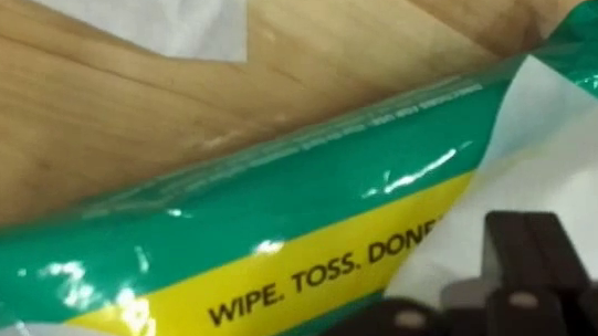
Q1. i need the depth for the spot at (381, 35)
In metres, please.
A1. Around 0.242 metres.

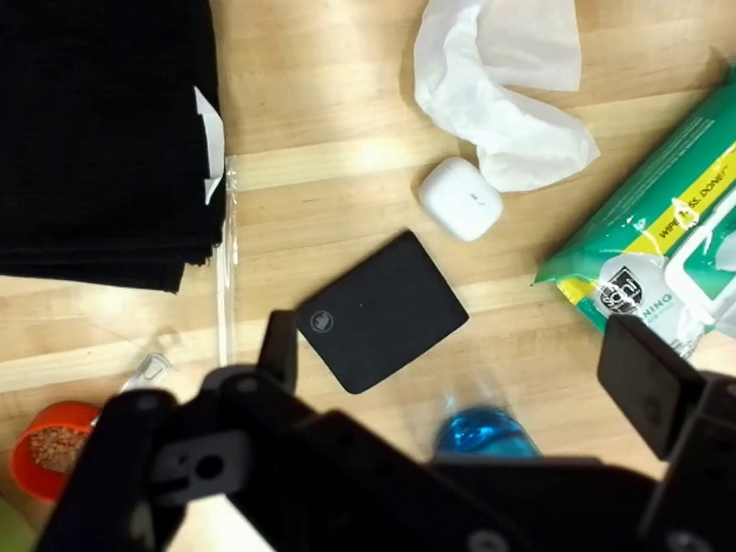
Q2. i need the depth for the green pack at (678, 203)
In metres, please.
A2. Around 0.421 metres.

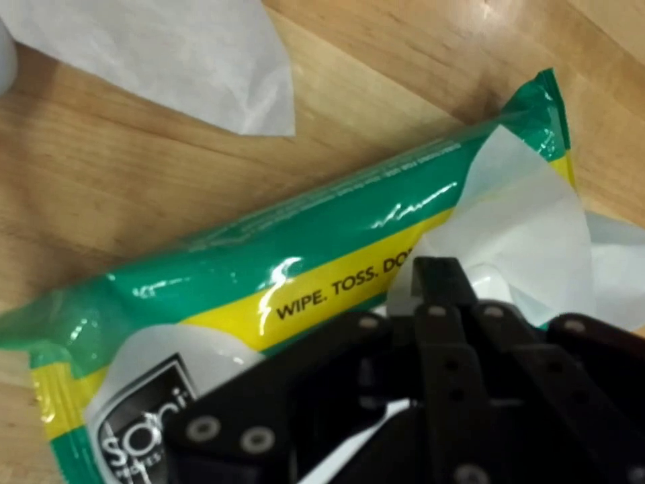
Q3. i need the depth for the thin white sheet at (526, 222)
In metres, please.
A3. Around 0.176 metres.

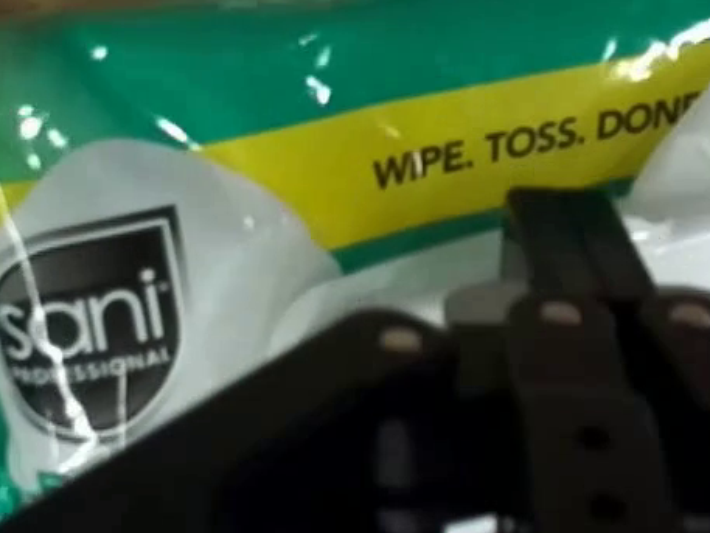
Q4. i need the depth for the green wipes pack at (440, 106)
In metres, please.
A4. Around 0.181 metres.

